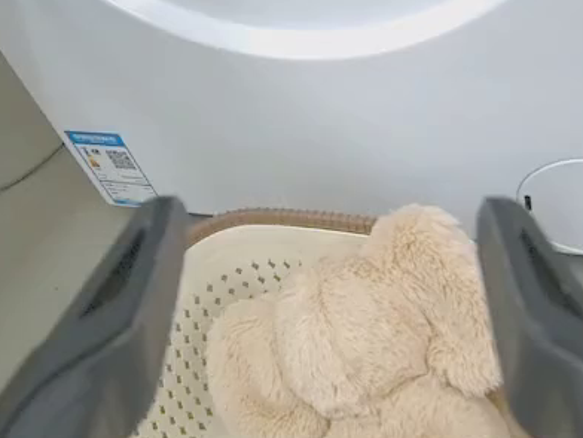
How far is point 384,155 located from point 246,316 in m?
0.17

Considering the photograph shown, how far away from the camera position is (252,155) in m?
0.64

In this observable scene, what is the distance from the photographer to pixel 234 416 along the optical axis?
1.646ft

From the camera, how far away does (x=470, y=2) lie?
1.472 feet

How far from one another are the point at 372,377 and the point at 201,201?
0.33 meters

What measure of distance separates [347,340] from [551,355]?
14.63 inches

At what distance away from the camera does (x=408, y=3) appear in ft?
1.55

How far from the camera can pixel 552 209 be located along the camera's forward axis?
0.55 m

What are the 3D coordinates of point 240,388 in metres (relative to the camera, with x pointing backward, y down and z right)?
(-0.505, 0.114, -0.034)

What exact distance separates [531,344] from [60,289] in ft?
2.46

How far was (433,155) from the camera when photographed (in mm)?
556

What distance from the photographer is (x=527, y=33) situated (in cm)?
44.2

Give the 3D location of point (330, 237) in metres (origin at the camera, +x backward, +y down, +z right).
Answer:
(-0.527, 0.013, 0.029)

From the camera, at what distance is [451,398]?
0.45m

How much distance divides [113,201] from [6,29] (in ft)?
0.76

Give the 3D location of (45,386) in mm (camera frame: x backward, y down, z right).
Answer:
(-81, 18, -27)

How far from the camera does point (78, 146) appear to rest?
2.397ft

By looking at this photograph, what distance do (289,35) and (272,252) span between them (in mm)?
162
